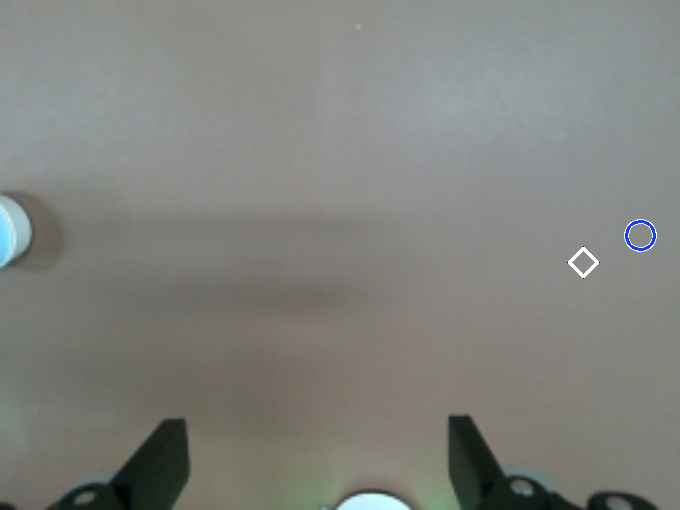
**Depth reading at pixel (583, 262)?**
~57.6 cm.

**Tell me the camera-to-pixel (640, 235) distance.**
~55.8 cm.

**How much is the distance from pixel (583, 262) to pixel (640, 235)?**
~7.6 cm.

